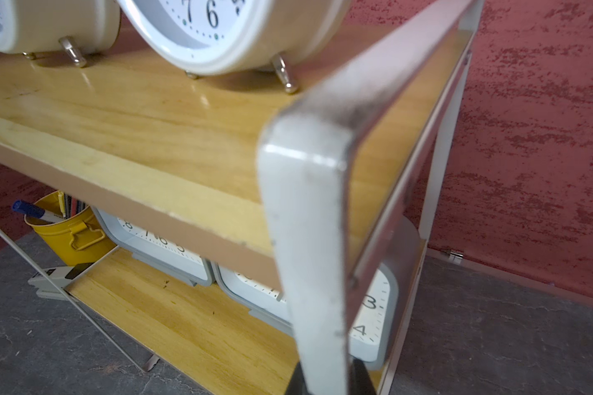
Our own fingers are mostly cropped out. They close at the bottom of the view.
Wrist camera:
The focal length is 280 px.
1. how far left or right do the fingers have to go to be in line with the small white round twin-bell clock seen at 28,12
13.3cm to the left, roughly.
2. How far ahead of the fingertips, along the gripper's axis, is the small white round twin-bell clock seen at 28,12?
Looks like 8.4cm.
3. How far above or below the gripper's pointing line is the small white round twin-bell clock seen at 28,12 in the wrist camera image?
10.8cm up relative to the gripper axis.
